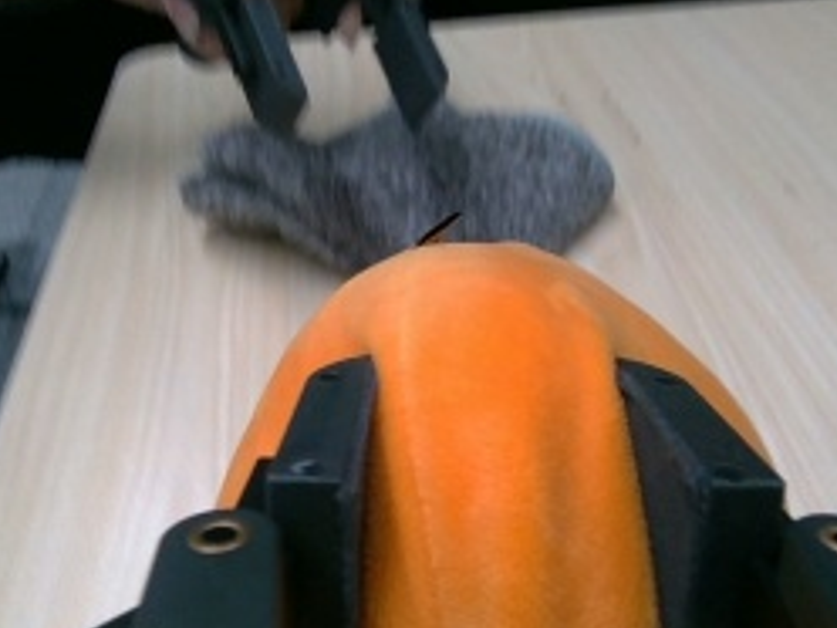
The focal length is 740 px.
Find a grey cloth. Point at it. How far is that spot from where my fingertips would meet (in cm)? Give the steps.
Where the fingertips would meet: at (476, 404), depth ~ 11.2 cm
Grey cloth: at (345, 197), depth ~ 27.9 cm
Forward = object depth - fingertip depth = 27.9 - 11.2 = 16.7 cm
Right of the fingertips ~ -3.6 cm
Down from the fingertips ~ -6.9 cm
Total distance = sqrt(forward**2 + right**2 + down**2) = sqrt(16.7**2 + (-3.6)**2 + (-6.9)**2) = 18.4 cm
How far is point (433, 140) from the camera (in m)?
0.335
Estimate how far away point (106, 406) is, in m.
0.267
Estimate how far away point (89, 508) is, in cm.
23.6
